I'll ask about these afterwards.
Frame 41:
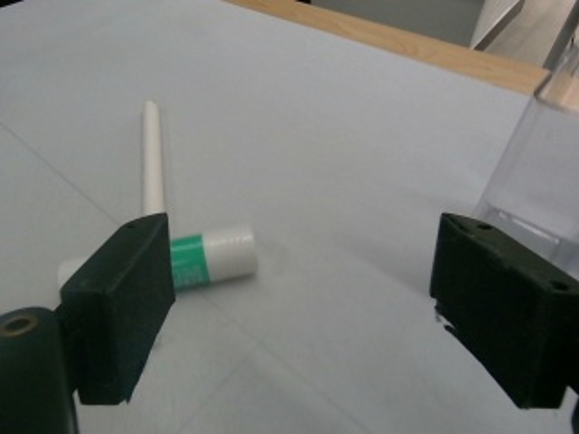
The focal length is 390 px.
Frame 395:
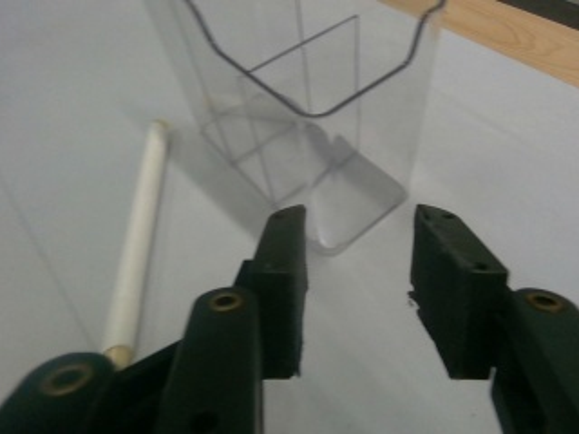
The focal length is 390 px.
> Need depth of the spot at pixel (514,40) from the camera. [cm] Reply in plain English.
The spot at pixel (514,40) is at a depth of 29.6 cm.
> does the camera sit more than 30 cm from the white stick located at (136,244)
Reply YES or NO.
NO.
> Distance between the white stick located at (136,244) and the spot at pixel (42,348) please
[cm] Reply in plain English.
The distance of the white stick located at (136,244) from the spot at pixel (42,348) is about 5.8 cm.
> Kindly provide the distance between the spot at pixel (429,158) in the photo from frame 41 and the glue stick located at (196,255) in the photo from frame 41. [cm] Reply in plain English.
The 3D distance between the spot at pixel (429,158) in the photo from frame 41 and the glue stick located at (196,255) in the photo from frame 41 comes to 17.5 cm.
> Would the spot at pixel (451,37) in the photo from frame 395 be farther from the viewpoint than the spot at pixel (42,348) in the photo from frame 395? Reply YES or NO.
YES.
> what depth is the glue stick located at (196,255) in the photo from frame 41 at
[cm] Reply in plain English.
The distance from the camera to the glue stick located at (196,255) in the photo from frame 41 is 19.0 cm.
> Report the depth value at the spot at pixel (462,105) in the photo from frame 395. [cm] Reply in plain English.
From where the picture was taken, the spot at pixel (462,105) in the photo from frame 395 is about 23.1 cm away.
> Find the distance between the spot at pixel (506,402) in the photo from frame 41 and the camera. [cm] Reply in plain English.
The depth of the spot at pixel (506,402) in the photo from frame 41 is 16.9 cm.
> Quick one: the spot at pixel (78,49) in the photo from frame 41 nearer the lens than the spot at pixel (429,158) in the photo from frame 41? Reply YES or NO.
NO.
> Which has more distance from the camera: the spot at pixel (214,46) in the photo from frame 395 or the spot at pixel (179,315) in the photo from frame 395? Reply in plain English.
Measured from the camera, the farther of the spot at pixel (179,315) in the photo from frame 395 and the spot at pixel (214,46) in the photo from frame 395 is the spot at pixel (179,315) in the photo from frame 395.
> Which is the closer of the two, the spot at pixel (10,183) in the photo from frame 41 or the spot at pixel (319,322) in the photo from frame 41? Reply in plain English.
In the comparison between the spot at pixel (10,183) in the photo from frame 41 and the spot at pixel (319,322) in the photo from frame 41, the closer to the camera is the spot at pixel (319,322) in the photo from frame 41.
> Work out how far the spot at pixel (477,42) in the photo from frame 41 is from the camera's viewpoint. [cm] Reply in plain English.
The camera is separated from the spot at pixel (477,42) in the photo from frame 41 by 156.4 cm.
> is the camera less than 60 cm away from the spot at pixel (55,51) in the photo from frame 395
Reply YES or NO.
YES.
